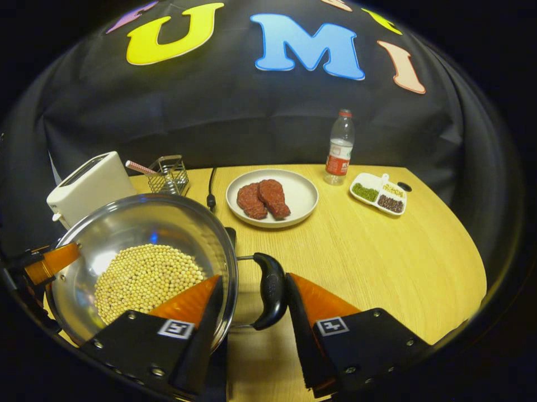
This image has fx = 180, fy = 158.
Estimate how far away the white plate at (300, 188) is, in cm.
39.3
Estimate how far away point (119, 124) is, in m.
0.41
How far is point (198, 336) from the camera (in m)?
0.06
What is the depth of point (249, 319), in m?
0.20
